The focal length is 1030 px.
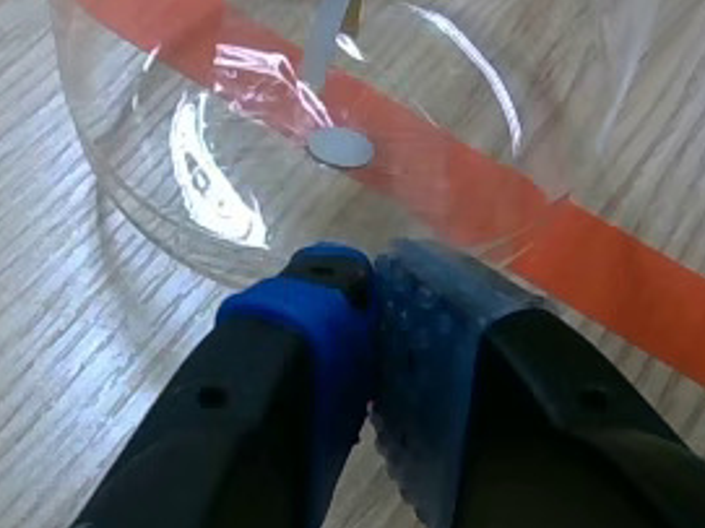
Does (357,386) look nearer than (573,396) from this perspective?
No

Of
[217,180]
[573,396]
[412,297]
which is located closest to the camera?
[573,396]

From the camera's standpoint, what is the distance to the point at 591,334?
6.95 inches

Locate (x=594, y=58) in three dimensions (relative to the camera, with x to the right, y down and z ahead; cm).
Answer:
(4.9, -4.2, 21.0)

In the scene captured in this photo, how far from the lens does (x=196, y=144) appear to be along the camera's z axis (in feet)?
0.612

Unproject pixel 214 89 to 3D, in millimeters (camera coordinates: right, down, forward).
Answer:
(-26, -33, 193)

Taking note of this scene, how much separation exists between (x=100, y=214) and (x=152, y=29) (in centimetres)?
4.2

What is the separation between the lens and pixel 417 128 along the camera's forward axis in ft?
0.638

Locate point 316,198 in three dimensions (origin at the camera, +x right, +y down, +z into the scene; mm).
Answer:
(-7, -11, 180)

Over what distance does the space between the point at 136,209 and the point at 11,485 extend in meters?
0.053

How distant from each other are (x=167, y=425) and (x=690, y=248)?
12.9cm

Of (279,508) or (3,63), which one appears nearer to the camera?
(279,508)

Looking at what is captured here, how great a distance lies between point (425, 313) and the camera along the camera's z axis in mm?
109

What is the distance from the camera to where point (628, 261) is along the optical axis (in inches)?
7.33

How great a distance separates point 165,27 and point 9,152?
4.0cm

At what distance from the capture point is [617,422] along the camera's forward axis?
8.8cm

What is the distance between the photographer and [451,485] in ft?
0.355

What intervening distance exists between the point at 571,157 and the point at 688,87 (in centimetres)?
3.4

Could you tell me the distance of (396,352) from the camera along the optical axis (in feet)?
0.382

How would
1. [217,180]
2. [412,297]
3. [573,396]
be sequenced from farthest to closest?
[217,180], [412,297], [573,396]

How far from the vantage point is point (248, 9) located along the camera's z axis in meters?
0.207

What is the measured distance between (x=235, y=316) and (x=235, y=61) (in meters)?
0.102

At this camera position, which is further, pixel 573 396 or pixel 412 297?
pixel 412 297
